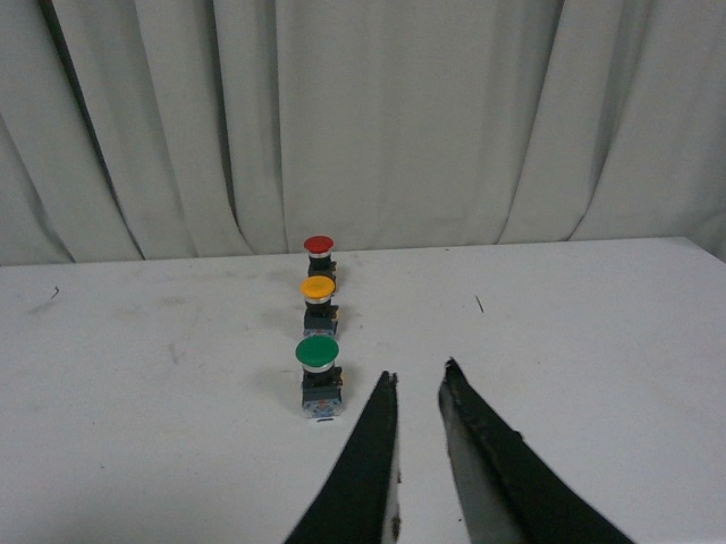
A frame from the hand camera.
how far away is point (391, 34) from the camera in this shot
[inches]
21.0 inches

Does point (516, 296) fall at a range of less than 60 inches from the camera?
Yep

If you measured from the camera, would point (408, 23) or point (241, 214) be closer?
Point (408, 23)

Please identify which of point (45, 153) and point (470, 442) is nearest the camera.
Point (470, 442)

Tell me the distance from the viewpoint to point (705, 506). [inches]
13.6 inches

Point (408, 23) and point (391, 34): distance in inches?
0.9 inches

